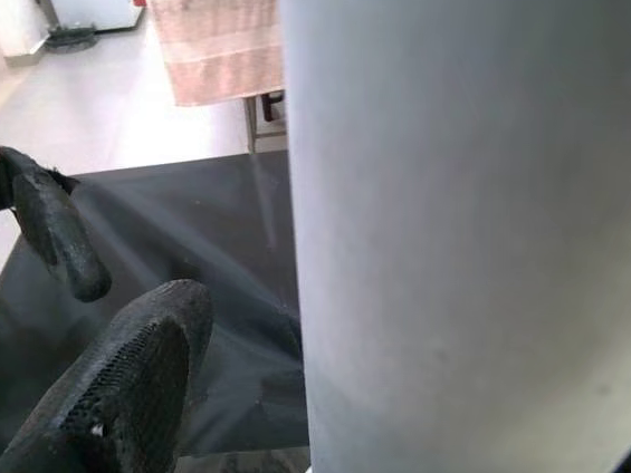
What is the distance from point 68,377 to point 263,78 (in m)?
1.066

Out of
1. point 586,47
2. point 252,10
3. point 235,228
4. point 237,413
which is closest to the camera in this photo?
point 586,47

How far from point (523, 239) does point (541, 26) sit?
18mm

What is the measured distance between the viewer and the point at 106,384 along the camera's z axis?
6.3cm

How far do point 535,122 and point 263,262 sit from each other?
22.1 centimetres

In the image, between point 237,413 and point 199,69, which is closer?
point 237,413

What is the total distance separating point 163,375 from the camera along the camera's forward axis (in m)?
0.071

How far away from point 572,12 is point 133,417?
0.069 metres

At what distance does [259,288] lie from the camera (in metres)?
0.238

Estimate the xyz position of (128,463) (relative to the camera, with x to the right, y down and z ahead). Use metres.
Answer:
(-0.026, 0.031, 0.062)

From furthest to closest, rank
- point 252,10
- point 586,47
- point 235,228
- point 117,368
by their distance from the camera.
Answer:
point 252,10 > point 235,228 > point 117,368 > point 586,47

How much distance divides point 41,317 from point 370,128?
0.237 metres

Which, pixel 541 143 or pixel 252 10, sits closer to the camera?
pixel 541 143

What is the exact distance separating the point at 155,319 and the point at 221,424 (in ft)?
0.421

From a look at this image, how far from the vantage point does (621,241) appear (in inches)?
1.62

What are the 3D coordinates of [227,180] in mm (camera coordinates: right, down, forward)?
(-61, -39, 313)

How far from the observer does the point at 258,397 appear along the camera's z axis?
0.636 ft

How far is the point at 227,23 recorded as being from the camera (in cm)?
95.3

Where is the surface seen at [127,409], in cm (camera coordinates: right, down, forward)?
(-2.6, 2.4, 6.3)

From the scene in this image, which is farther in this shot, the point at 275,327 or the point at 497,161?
the point at 275,327

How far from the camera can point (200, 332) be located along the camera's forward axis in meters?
0.081

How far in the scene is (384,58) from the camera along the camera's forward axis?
0.041 metres

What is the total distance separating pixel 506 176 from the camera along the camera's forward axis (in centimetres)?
4.0
